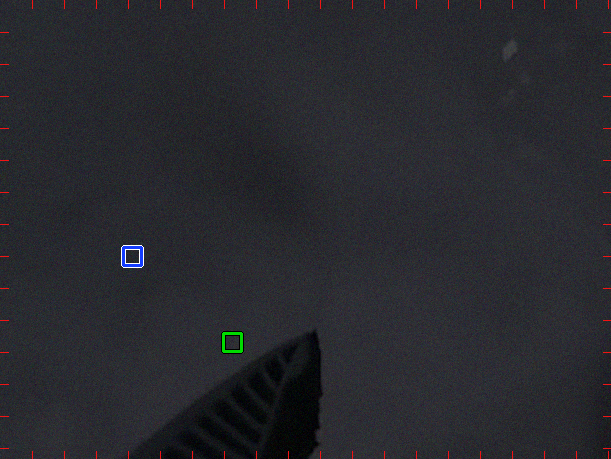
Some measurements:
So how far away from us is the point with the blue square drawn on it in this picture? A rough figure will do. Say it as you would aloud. fifteen centimetres
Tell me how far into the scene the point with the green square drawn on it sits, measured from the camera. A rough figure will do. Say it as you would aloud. fifteen centimetres
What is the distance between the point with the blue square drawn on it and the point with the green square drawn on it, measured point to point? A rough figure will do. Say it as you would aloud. three centimetres
